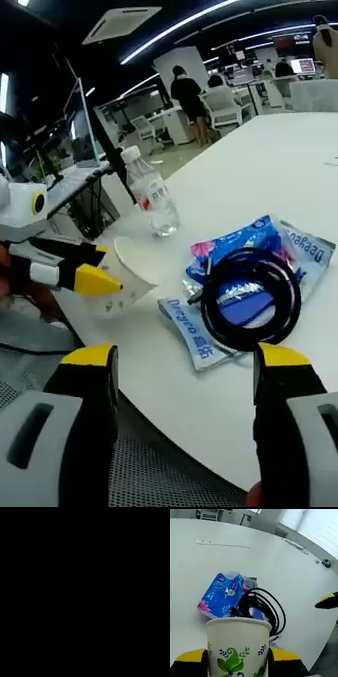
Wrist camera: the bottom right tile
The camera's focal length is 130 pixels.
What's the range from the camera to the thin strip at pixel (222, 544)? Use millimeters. 543
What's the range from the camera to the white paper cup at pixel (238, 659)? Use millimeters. 86
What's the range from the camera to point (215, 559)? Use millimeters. 409
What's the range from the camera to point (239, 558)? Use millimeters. 489
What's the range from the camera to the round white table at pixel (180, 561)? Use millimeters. 320
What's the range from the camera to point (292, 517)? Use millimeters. 2447
